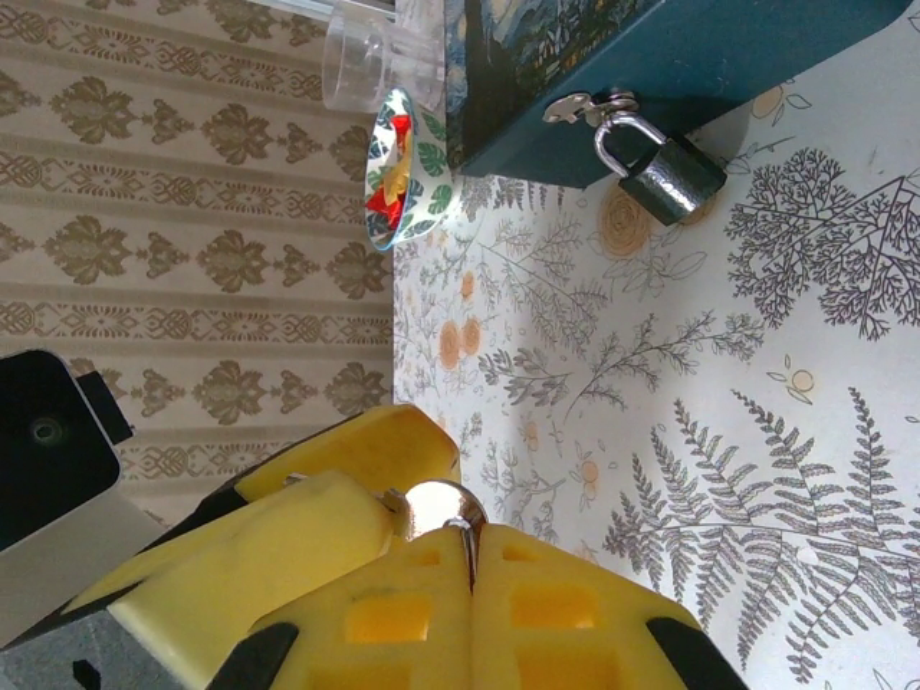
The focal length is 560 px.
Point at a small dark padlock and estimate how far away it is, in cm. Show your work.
Location: (672, 180)
Opposite edges: (605, 121), (702, 204)
Size in the image = √((702 - 605)² + (204 - 121)²) = 128 px
True size ≈ 4.9 cm
Distance from the camera = focal length · true size / size in the image = 560 · 4.9 / 128 = 21.4 cm
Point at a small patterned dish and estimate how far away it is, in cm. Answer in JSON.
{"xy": [429, 201], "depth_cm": 40.8}
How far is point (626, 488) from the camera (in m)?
0.266
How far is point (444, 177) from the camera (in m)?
0.410
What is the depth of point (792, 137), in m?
0.193
